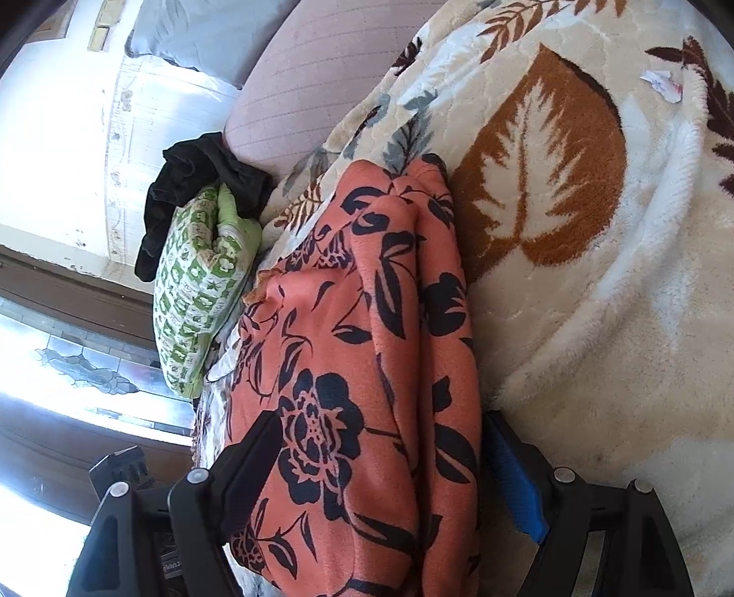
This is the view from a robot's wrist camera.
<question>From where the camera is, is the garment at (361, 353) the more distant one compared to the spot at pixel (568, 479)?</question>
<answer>yes</answer>
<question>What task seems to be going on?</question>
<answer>Folding or handling fabric on a bed</answer>
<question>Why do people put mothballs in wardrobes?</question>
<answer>To keep moths off clothes</answer>
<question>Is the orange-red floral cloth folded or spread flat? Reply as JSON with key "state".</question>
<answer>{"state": "folded"}</answer>
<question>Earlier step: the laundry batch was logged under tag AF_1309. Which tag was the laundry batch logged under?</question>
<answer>AF_1309</answer>
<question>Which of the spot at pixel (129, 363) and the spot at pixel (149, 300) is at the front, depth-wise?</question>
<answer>the spot at pixel (129, 363)</answer>
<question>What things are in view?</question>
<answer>A floral cloth, a leaf-print blanket, pillows, a green and white patterned fabric item, a black cloth and black gripper fingers.</answer>
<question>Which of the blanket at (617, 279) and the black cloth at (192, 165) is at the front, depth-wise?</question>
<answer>the blanket</answer>
